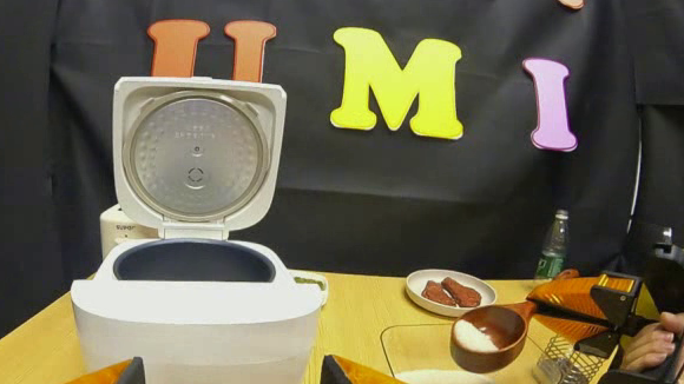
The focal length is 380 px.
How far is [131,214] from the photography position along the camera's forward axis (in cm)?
46.0

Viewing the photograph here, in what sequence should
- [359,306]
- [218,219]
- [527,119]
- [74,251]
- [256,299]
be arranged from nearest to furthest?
[256,299] < [218,219] < [359,306] < [74,251] < [527,119]

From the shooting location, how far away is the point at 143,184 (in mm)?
453

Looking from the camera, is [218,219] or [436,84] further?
[436,84]

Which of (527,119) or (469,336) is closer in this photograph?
(469,336)

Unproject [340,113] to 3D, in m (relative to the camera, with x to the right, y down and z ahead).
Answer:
(0.001, -0.220, 0.921)

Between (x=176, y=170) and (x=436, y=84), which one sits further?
(x=436, y=84)

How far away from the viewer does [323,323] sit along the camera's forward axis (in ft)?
1.976

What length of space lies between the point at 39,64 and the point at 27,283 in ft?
2.132

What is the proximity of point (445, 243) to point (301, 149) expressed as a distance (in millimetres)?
475

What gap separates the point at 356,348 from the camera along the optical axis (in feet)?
1.747

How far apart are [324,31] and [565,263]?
1081 millimetres

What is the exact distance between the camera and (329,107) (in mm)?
914

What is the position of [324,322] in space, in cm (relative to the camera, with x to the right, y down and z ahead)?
(-2.1, 25.1, 60.7)

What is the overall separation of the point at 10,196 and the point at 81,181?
0.680 feet

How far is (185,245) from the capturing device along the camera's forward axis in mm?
476

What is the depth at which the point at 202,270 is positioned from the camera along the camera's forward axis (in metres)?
0.478

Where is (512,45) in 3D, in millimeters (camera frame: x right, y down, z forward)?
(534, -483, 963)

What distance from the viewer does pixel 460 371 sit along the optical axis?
0.464m

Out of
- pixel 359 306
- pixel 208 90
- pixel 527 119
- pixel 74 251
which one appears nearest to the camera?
pixel 208 90

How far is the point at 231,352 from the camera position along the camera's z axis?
0.262 m

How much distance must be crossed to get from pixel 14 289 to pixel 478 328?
0.974 metres

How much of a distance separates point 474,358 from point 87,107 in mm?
975
